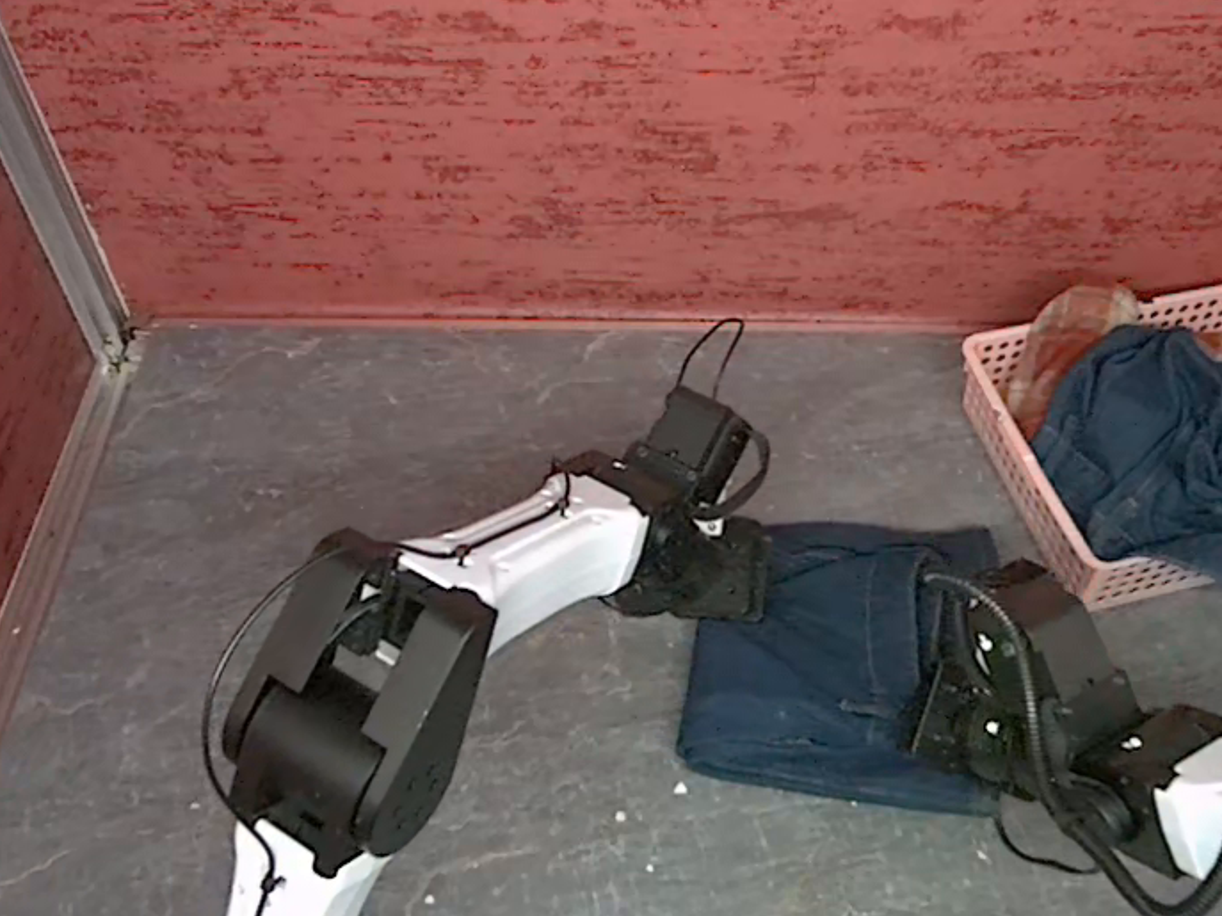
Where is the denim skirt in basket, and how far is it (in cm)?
(1164, 445), 104.0 cm
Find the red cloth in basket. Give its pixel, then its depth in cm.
(1078, 312), 111.0 cm
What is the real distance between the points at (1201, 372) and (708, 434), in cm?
46.9
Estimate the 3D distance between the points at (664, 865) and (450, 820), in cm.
15.7
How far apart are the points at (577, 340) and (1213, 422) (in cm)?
56.8
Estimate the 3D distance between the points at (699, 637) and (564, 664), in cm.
10.9
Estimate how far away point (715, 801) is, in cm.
93.4
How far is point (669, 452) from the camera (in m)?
0.843
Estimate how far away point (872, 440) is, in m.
1.166
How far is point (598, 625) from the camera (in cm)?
103.1
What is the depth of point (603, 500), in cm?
74.2
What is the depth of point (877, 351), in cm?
123.2
